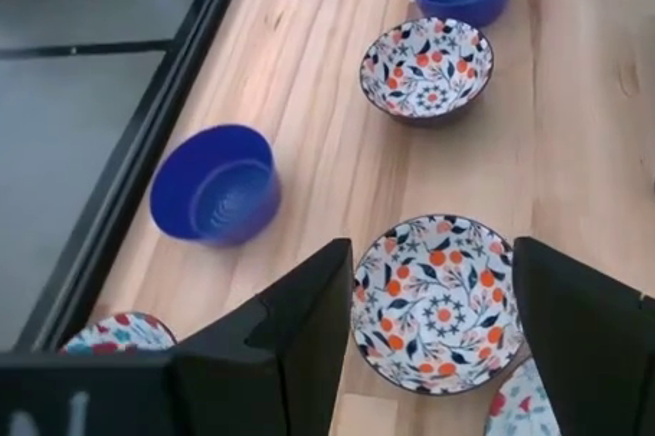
Is the patterned bowl at [125, 333] at a distance of less than 18 cm from the tips of the gripper fingers? Nope
How far forward of the tool tip is the round floral ceramic bowl at [436, 330], along the tool axis? Tell me briefly. About 19 cm.
Find the left/right offset of the blue bowl at [215, 192] relative to the tips of the gripper. Tell me briefly. 19 cm to the left or so.
To have my jaws aim straight at the round floral ceramic bowl at [436, 330], which way in my camera view: up or down? Tell me briefly. Go down.
Along the approach direction, how far is the blue bowl at [215, 192] past the fingertips? Tell me briefly. About 33 cm along the axis.
